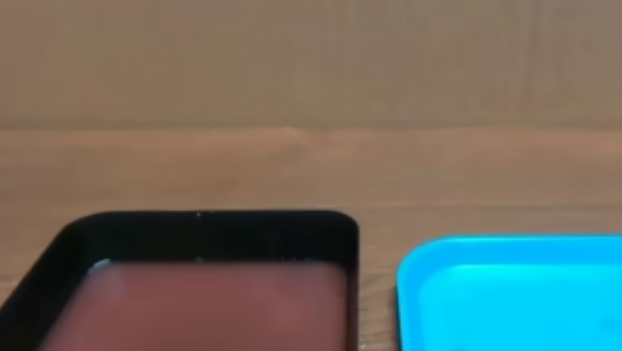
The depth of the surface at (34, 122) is 66 centimetres.
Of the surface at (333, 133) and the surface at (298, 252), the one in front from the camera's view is the surface at (298, 252).
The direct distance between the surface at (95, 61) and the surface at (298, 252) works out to 34 centimetres.
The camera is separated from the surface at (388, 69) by 60 centimetres.
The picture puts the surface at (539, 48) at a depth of 57 centimetres.
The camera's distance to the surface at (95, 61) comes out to 62 centimetres.
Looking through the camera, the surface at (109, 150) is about 59 centimetres away.
